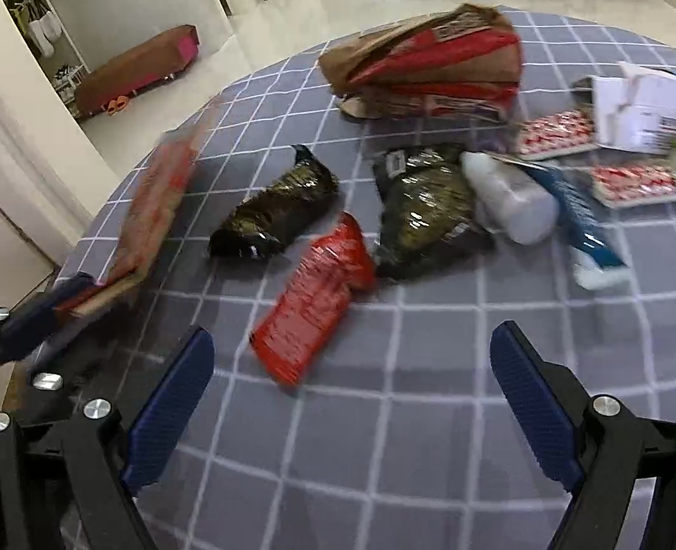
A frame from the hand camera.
- the surface at (276,236) depth from viewpoint: 0.20 m
- 3D distance between the surface at (276,236) and the surface at (411,438): 0.12 m
- measured distance the surface at (207,226) to the surface at (671,299): 0.25 m
- camera range to the surface at (411,438): 0.13 m
- the surface at (585,83) observed depth: 0.19 m
- depth diff the surface at (159,112) - the surface at (671,299): 2.15 m
- the surface at (207,226) depth from viewpoint: 0.23 m
